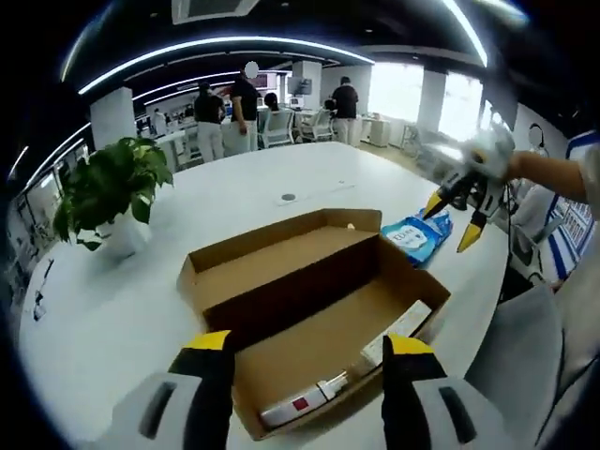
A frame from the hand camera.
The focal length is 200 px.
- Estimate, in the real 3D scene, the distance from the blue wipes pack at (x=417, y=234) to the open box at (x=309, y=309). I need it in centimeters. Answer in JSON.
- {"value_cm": 28.8}
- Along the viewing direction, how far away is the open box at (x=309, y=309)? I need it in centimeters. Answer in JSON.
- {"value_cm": 29.5}
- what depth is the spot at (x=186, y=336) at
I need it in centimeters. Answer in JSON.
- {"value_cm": 24.2}
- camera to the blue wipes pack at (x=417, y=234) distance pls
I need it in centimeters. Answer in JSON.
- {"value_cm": 39.5}
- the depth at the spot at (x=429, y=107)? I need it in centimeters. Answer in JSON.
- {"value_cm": 295.5}
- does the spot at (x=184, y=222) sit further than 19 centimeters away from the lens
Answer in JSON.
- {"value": true}
